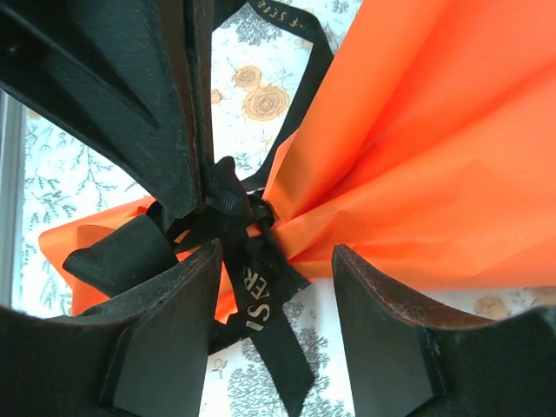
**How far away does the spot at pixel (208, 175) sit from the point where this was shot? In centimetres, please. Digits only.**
12.8

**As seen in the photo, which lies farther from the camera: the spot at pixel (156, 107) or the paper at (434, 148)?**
paper at (434, 148)

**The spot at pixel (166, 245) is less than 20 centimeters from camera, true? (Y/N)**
Y

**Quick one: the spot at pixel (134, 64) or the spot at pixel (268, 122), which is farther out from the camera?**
spot at pixel (268, 122)

